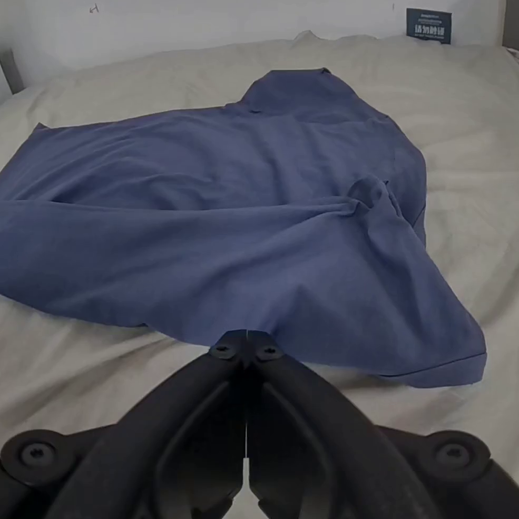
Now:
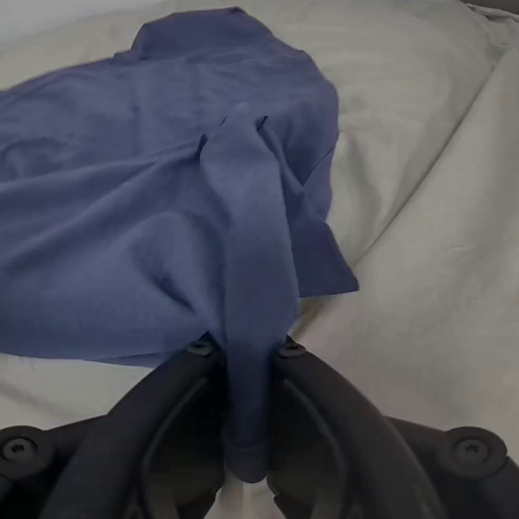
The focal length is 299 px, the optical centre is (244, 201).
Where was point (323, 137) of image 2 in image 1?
[418, 197]
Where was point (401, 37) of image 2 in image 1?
[458, 96]
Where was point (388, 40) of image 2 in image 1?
[448, 100]
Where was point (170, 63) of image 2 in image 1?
[284, 120]
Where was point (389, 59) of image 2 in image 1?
[452, 121]
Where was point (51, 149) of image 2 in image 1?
[201, 188]
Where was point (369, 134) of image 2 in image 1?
[447, 189]
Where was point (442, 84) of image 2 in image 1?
[494, 143]
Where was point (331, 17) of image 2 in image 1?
[398, 74]
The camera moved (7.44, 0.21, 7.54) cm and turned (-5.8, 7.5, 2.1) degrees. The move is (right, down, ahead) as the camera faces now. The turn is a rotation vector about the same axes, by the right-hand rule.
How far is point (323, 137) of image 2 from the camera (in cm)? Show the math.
In image 1: (418, 197)
Lens distortion: too large to triangulate
Depth ≈ 18.2 cm
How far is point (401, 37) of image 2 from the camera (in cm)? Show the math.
In image 1: (458, 96)
Lens distortion: too large to triangulate
Depth ≈ 33.5 cm
